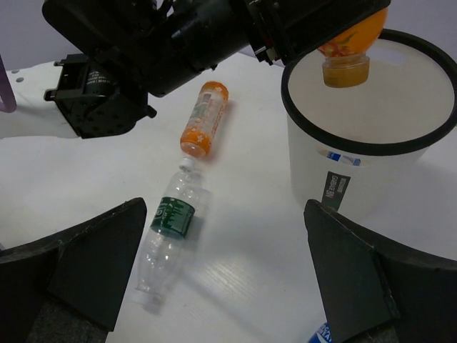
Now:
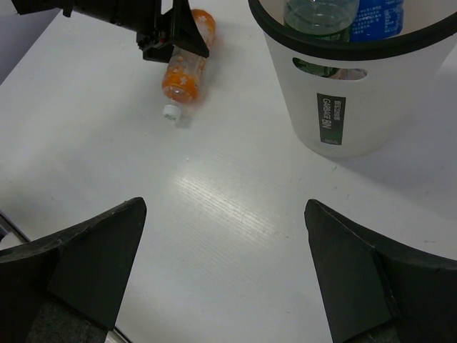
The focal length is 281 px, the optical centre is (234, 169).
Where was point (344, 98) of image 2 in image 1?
[349, 177]
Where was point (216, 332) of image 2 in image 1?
out of view
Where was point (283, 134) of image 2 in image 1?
[284, 196]
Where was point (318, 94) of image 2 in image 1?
[329, 172]
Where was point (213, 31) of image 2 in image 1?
[226, 99]
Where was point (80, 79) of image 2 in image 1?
hidden
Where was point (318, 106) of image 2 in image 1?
[326, 180]
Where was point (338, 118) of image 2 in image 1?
[340, 191]
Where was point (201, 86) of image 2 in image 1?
[212, 144]
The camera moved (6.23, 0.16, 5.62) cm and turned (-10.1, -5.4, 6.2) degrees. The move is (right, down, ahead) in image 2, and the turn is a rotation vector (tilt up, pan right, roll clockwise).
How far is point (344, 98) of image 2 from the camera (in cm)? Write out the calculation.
In image 1: (349, 177)
Lens distortion: small
Without the rotation = (349, 177) rotated by (10.1, 5.4, -6.2) degrees = (381, 112)
Disparity in x = 381 - 344 = 37 px
Pixels from centre = 381 - 234 = 147 px
Depth = (focal length · move right - pixels from centre · move ahead) / disparity = (281 · 6.23 - 147 · 5.62) / 37 = (1750.63 - 826.14) / 37 = 924.49 / 37 = 25.0 cm
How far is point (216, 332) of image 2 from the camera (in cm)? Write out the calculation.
In image 1: out of view, so can't triangulate
Depth ≈ 38.3 cm
